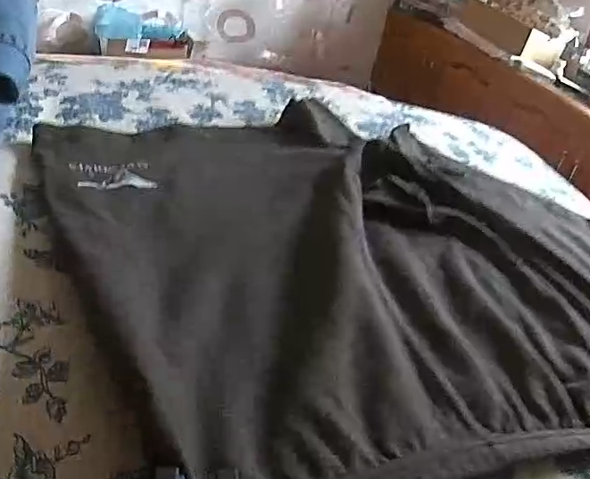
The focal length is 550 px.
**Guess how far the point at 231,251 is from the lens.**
21.7cm

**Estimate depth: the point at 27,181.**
24.0cm

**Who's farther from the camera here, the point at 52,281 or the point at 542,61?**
the point at 542,61

